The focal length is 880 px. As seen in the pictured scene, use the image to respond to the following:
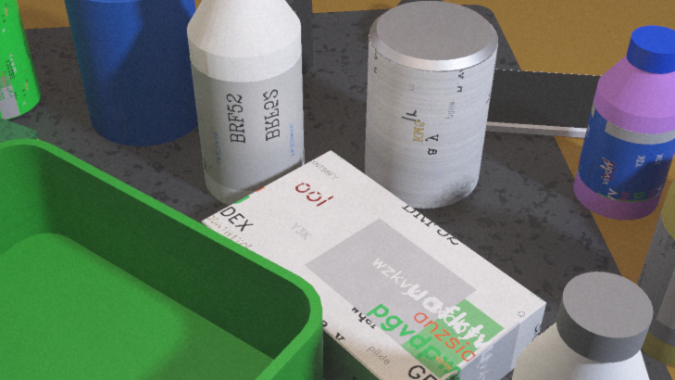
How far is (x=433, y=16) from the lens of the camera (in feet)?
1.71

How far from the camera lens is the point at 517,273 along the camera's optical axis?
1.688 feet

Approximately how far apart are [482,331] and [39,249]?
0.27 meters

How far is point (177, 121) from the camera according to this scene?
23.66 inches

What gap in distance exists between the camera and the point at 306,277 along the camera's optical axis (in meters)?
0.46

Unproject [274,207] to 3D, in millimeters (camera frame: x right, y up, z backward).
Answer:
(-35, -10, -497)

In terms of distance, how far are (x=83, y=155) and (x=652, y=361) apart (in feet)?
1.24

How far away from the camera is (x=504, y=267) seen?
1.700 feet

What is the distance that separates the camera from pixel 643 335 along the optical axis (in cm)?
29.6

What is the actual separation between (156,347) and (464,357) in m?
0.16

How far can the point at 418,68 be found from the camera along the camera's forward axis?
0.48 metres

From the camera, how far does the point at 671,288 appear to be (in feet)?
1.43

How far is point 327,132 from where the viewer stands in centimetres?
61.6

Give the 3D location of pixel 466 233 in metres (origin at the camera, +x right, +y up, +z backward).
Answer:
(0.079, -0.026, -0.540)

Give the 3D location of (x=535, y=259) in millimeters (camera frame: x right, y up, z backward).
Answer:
(117, -41, -523)

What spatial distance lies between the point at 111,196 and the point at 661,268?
0.28m
